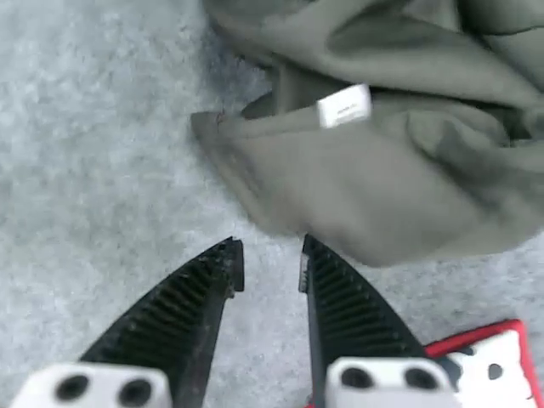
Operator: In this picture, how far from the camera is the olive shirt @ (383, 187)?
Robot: That's 18.1 cm.
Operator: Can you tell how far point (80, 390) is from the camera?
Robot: About 7.3 cm from the camera.
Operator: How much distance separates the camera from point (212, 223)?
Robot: The depth is 19.9 cm.
